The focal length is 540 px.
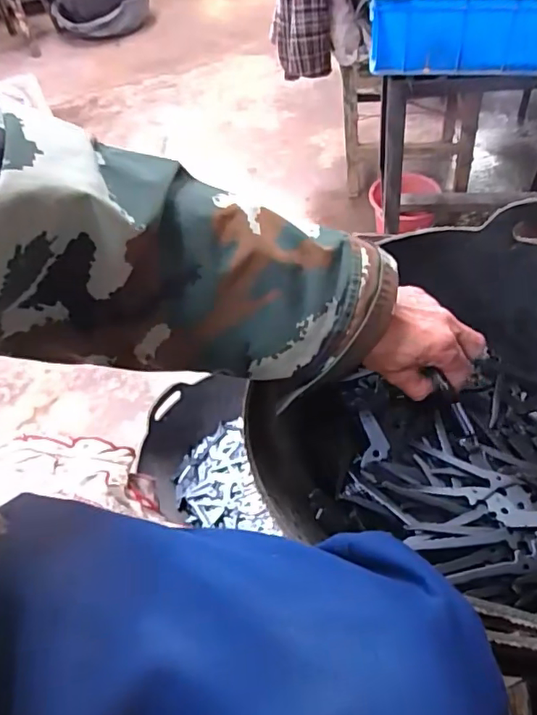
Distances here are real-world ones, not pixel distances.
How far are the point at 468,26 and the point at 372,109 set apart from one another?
119.9cm

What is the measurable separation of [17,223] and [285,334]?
17.9 cm

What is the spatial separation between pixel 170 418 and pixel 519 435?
0.914 metres

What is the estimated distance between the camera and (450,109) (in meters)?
1.752

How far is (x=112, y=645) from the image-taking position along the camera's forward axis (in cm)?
25.2

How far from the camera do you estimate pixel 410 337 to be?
0.425 metres

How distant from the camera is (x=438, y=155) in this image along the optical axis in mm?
1788

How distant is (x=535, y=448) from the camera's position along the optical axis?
0.458 metres

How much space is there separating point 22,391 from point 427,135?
1.778 m

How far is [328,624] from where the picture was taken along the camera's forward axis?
22.8 centimetres

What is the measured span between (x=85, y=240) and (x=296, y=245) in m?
0.136

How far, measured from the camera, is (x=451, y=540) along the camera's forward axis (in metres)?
0.398

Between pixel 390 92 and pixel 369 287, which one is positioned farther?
pixel 390 92

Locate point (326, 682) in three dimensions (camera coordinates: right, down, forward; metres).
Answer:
(0.023, 0.124, 0.211)

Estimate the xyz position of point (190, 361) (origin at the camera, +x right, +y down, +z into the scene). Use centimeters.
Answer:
(-5.4, 0.2, 39.4)

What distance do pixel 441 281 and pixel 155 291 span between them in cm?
35.6

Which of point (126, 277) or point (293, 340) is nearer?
point (126, 277)

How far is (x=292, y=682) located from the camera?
0.214 metres

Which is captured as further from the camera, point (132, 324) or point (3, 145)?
point (132, 324)

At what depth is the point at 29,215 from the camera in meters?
0.274

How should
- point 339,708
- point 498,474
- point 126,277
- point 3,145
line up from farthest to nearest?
point 498,474, point 126,277, point 3,145, point 339,708

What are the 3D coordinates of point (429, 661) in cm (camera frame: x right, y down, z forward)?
(6.4, 11.9, 21.3)

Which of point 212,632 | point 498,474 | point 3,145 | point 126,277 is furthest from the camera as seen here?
point 498,474
